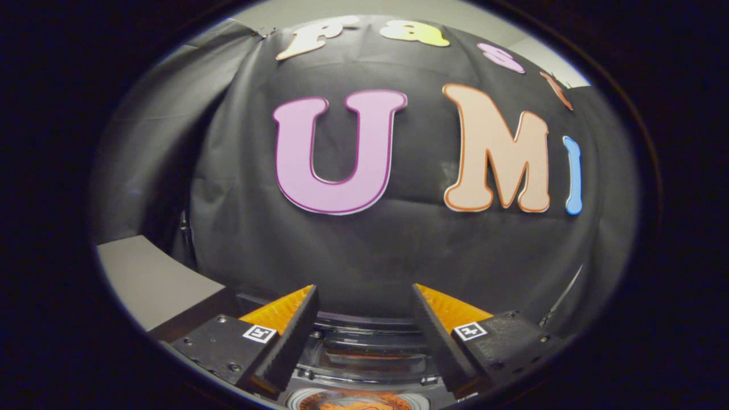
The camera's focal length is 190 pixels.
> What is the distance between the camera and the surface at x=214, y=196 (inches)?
14.0 inches, roughly.
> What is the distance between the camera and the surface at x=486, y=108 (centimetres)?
Looks like 26.3 centimetres.
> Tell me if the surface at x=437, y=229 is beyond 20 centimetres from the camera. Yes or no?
Yes
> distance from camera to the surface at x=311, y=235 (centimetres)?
34.1 centimetres.
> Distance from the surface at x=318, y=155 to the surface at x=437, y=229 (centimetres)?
It's about 26.3 centimetres.
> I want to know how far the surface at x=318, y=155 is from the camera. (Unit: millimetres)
About 319 millimetres from the camera.
